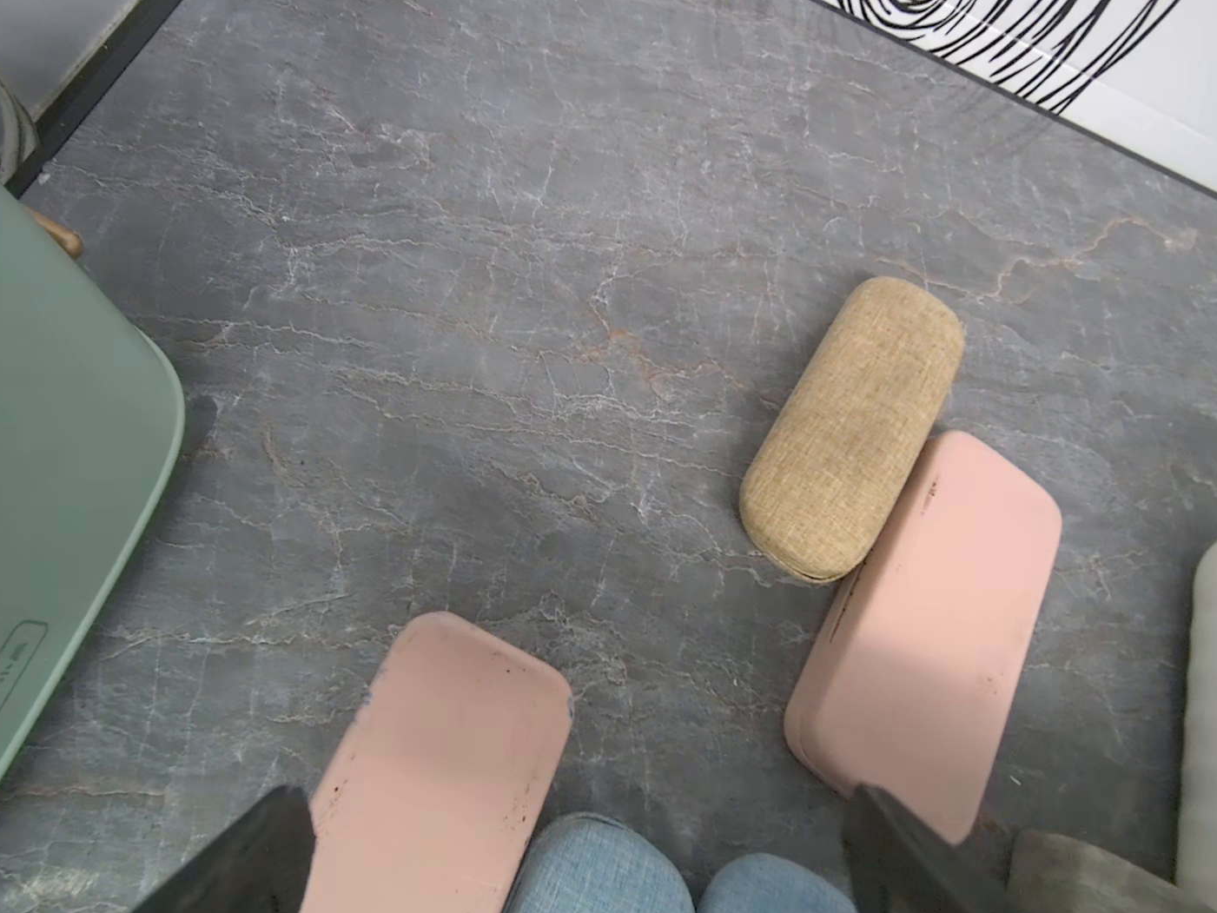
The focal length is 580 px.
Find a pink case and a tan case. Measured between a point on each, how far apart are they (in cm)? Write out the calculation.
Pink case: pixel (934, 618), depth ≈ 24.1 cm
Tan case: pixel (852, 426), depth ≈ 25.7 cm
Offset in the image plane ≈ 8.0 cm
Depth offset = 25.7 - 24.1 = 1.6 cm
Distance = √(offset in the image plane² + depth offset²) = √(8.0² + 1.6²) = 8.2 cm
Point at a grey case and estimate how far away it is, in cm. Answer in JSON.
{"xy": [1097, 897], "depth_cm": 21.7}
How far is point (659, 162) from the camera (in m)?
0.324
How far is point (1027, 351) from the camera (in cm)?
33.7
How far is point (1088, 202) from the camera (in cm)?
38.6
